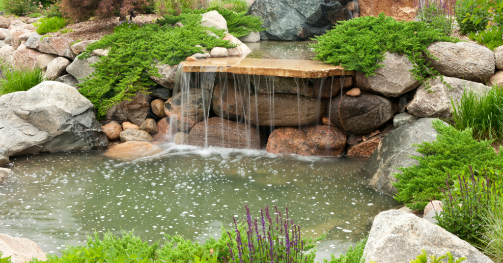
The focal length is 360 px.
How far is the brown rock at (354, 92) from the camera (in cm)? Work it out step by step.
Opposite edges: (345, 92), (360, 92)
Real size ≈ 28.6 cm
Size in the image = 360 - 345 = 15 px
Depth = focal length * real size / size in the image = 360 * 28.6 / 15 = 686.4 cm
